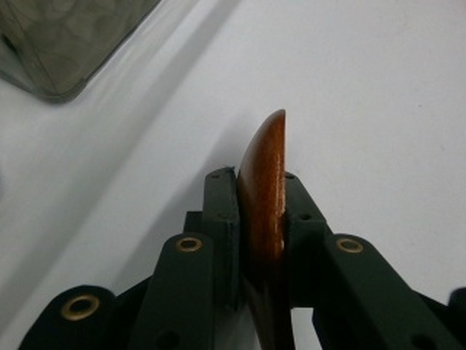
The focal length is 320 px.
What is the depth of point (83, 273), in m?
0.10
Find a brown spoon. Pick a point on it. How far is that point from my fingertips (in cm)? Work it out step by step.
Where the fingertips would meet: at (248, 196), depth ≈ 11.4 cm
Brown spoon: at (262, 171), depth ≈ 8.3 cm
Ahead = object depth - fingertip depth = 8.3 - 11.4 = -3.1 cm
Right of the fingertips ≈ 0.1 cm
Down from the fingertips ≈ -0.8 cm
Distance = sqrt(ahead^2 + right^2 + down^2) = sqrt((-3.1)^2 + 0.1^2 + (-0.8)^2) = 3.2 cm
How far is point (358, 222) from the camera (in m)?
0.12
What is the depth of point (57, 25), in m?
0.10
